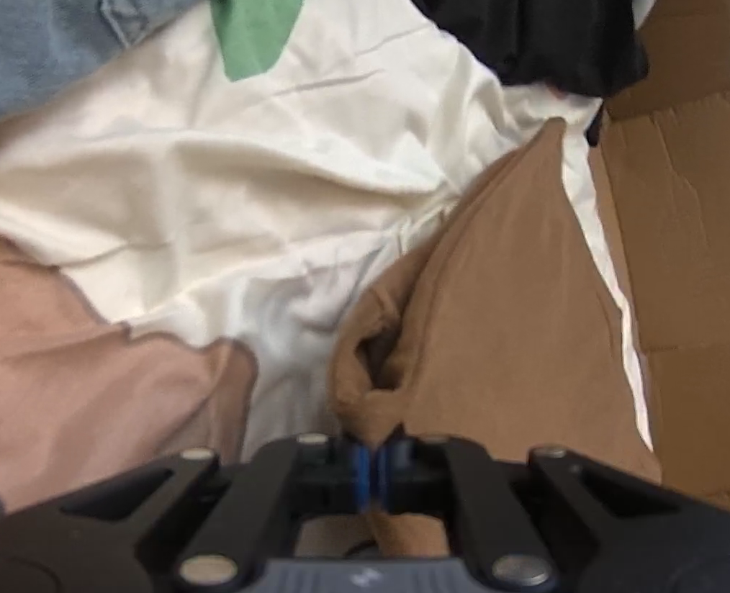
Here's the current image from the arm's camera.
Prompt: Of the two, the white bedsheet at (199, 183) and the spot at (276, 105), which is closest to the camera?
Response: The white bedsheet at (199, 183) is closer to the camera.

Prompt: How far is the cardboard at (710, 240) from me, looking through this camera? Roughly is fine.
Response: Its depth is about 0.57 metres.

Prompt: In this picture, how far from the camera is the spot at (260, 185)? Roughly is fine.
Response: About 0.20 metres.

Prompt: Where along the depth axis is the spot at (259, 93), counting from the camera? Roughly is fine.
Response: Roughly 0.20 metres from the viewpoint.

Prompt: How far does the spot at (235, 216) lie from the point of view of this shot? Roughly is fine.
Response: Close to 0.20 metres.

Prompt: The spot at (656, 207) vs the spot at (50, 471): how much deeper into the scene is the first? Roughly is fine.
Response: About 0.48 metres.

